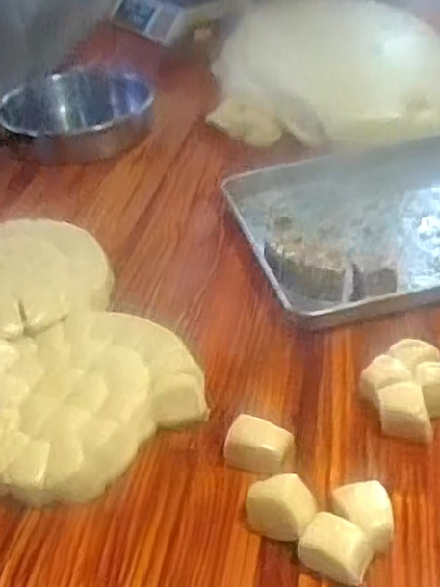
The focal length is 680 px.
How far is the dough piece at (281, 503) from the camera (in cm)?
66.5
